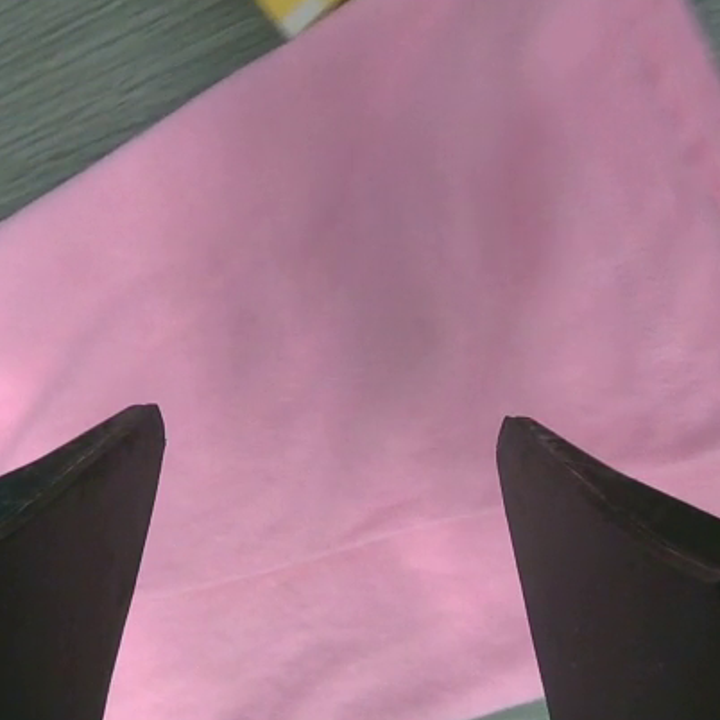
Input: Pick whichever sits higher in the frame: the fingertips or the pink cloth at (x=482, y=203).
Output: The pink cloth at (x=482, y=203) is higher in the frame.
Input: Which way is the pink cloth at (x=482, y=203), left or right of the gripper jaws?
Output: Right, judging by the image.
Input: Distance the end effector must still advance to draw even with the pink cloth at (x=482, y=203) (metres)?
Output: That'd be 0.057 m.
